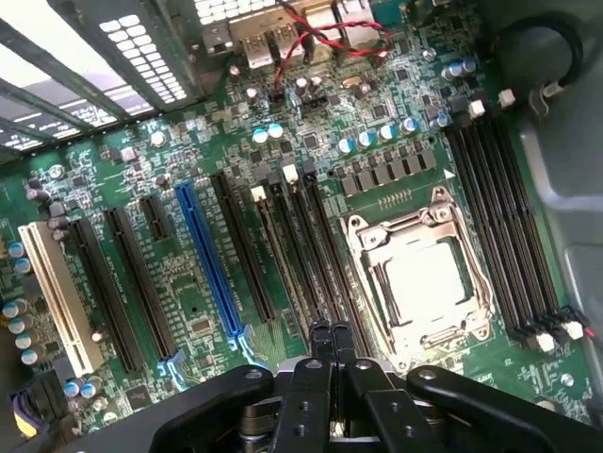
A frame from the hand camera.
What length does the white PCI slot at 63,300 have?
3.3 inches.
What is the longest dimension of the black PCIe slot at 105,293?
3.5 inches.
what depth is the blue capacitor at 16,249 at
7.8 inches.
